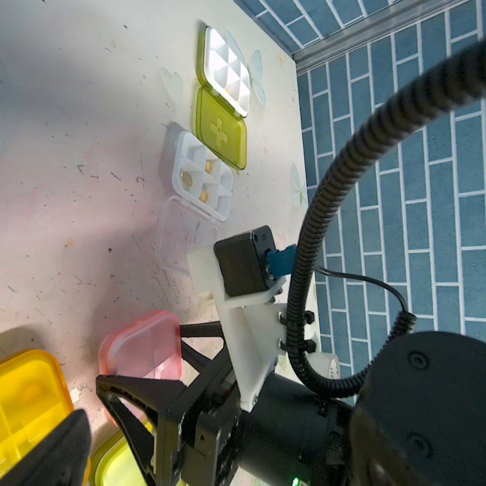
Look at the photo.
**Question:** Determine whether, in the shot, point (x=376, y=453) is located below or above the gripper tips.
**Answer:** below

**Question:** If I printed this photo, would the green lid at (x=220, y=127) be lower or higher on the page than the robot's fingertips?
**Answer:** higher

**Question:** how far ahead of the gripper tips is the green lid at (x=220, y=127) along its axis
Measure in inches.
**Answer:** 12.5

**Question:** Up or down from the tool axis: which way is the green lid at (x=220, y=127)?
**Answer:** up

